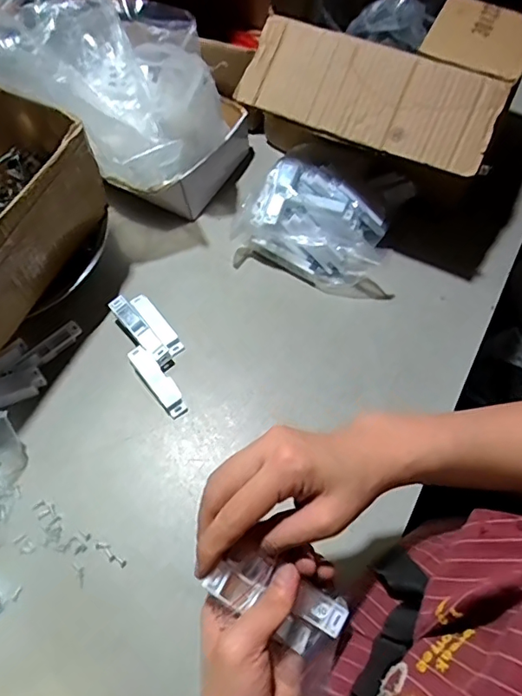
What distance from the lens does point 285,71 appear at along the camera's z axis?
58.2cm

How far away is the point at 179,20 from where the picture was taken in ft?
2.167

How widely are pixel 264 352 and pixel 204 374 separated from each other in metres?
0.075

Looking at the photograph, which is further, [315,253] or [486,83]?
[315,253]

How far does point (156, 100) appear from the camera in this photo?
25.34 inches

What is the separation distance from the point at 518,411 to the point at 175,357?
36.4cm

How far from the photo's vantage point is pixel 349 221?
0.642m

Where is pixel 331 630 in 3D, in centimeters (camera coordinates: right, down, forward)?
(4.8, 19.3, 35.2)

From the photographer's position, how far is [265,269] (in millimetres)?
660

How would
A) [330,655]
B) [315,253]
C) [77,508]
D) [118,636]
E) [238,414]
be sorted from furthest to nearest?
[315,253], [238,414], [77,508], [118,636], [330,655]

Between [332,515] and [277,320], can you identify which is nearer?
[332,515]

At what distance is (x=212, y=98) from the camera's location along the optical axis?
0.618 m

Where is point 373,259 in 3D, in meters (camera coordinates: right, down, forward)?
(0.134, -0.105, 0.618)

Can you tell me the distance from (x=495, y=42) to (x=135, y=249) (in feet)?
1.618

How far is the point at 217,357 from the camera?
60.3 centimetres

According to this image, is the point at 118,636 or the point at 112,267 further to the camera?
the point at 112,267

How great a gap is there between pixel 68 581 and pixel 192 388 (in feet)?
0.739

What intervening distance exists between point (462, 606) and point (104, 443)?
395 millimetres

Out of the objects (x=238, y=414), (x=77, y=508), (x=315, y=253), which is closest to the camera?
(x=77, y=508)

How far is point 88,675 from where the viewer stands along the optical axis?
454 mm

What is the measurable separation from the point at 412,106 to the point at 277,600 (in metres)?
0.506

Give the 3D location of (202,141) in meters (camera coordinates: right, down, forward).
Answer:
(-0.074, -0.259, 0.649)

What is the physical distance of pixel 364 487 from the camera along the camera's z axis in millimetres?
333
